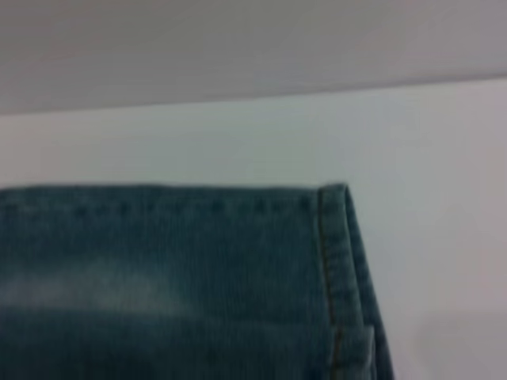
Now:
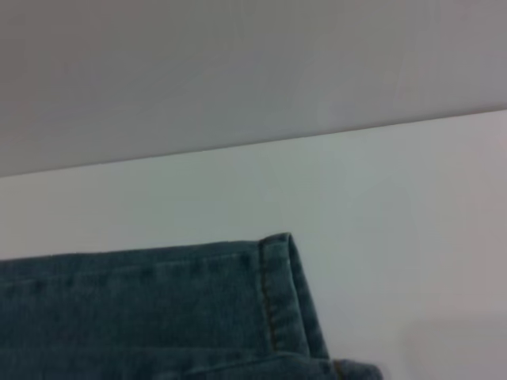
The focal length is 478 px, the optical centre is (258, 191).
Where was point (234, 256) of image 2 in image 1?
[295, 199]
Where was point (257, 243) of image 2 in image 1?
[316, 190]
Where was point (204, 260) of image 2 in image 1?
[268, 199]
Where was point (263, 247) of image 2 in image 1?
[322, 194]
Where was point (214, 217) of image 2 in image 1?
[278, 165]
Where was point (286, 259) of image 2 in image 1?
[342, 204]
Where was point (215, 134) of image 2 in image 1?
[282, 92]
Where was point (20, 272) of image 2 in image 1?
[109, 195]
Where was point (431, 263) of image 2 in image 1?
[473, 219]
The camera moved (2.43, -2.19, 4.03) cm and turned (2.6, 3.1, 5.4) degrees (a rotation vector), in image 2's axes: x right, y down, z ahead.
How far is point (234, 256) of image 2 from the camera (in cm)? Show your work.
Match in image 1: (295, 199)
Lens distortion: small
Without the rotation = (295, 199) rotated by (-2.6, -3.1, -5.4) degrees = (271, 218)
Parallax in y = 218 − 256 = -38 px
Pixels from centre = 218 − 191 = 27 px
Depth = (focal length × move down − pixels from centre × move ahead) / parallax = (478 × (-2.19) − 27 × 4.03) / (-38) = (-1046.82 − 108.81) / (-38) = -1155.63 / (-38) = 30.4 cm
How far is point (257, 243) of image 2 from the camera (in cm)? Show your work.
Match in image 1: (316, 190)
Lens distortion: small
Without the rotation = (316, 190) rotated by (-2.6, -3.1, -5.4) degrees = (291, 207)
Parallax in y = 207 − 243 = -36 px
Pixels from centre = 207 − 191 = 16 px
Depth = (focal length × move down − pixels from centre × move ahead) / parallax = (478 × (-2.19) − 16 × 4.03) / (-36) = (-1046.82 − 64.48) / (-36) = -1111.3 / (-36) = 30.9 cm
